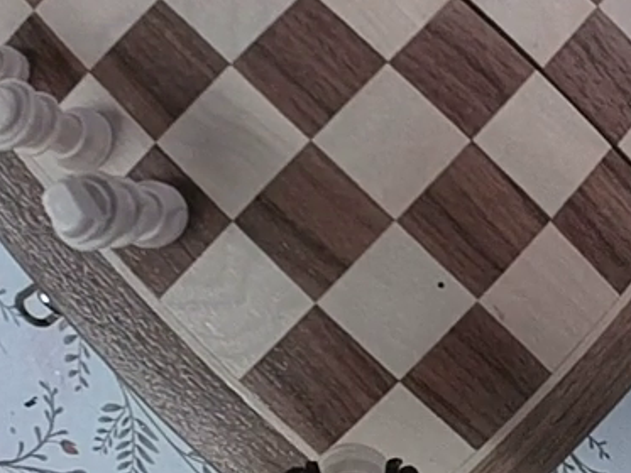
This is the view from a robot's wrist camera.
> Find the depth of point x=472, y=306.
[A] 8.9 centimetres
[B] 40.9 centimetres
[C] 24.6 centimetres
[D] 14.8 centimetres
[D] 14.8 centimetres
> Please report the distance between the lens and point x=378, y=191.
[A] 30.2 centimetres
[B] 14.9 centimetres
[B] 14.9 centimetres
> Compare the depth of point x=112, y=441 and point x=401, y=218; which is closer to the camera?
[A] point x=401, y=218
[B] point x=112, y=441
[A] point x=401, y=218
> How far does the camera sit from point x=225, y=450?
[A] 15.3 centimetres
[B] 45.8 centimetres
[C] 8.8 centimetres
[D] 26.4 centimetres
[A] 15.3 centimetres
